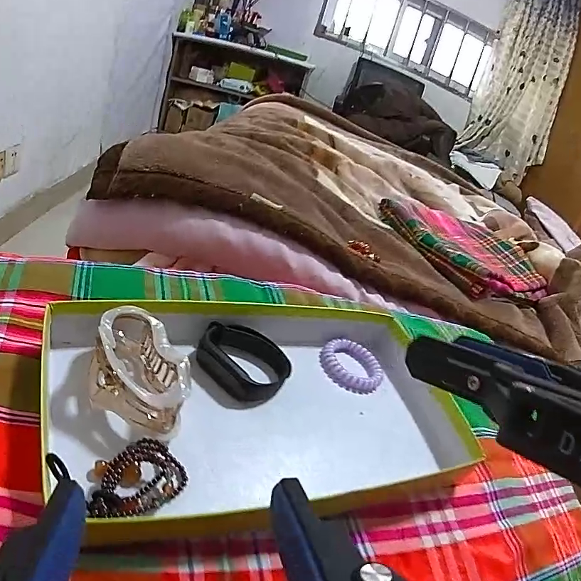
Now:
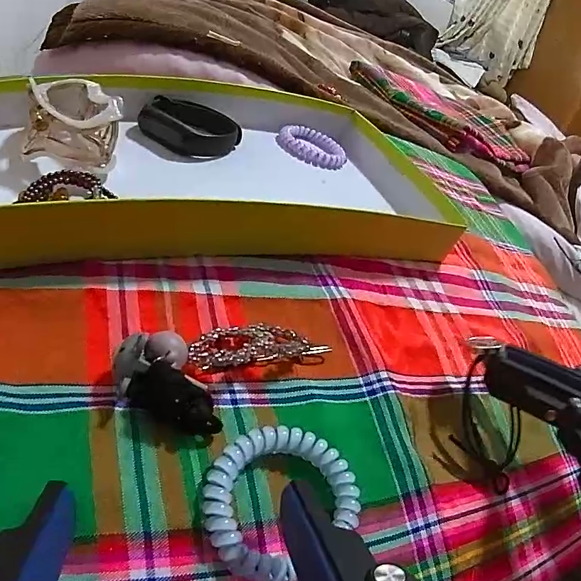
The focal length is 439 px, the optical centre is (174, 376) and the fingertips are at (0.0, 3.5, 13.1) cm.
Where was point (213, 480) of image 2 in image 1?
out of view
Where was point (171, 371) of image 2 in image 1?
out of view
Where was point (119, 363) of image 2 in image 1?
out of view
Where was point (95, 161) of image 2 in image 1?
[163, 425]
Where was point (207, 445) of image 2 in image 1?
out of view
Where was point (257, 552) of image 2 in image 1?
out of view
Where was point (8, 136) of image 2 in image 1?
[72, 360]
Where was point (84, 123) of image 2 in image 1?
[156, 400]
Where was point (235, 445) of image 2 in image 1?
out of view
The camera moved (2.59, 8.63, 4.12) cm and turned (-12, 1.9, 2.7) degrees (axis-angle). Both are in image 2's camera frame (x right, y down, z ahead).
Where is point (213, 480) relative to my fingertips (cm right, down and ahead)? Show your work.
In image 1: out of view, so can't triangulate
Depth ≈ 13.1 cm
Right of the camera = (x - centre x) · depth / focal length = (213 - 174) · 13.1 / 439 = 1.2 cm
Down from the camera = (y - centre y) · depth / focal length = (480 - 376) · 13.1 / 439 = 3.1 cm
Offset = (right, down, depth) - fingertips = (1.2, 3.1, 13.1) - (0.0, 3.5, 13.1) = (1.2, -0.4, 0.0) cm
Would the fingertips close on that exact spot? yes
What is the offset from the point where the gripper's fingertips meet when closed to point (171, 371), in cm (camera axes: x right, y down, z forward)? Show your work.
In image 1: out of view, so can't triangulate
Depth ≈ 14.1 cm
Right of the camera = (x - centre x) · depth / focal length = (171 - 174) · 14.1 / 439 = -0.1 cm
Down from the camera = (y - centre y) · depth / focal length = (371 - 376) · 14.1 / 439 = -0.2 cm
Offset = (right, down, depth) - fingertips = (-0.1, -0.2, 14.1) - (0.0, 3.5, 13.1) = (-0.1, -3.7, 1.0) cm
Would the fingertips close on that exact spot? no
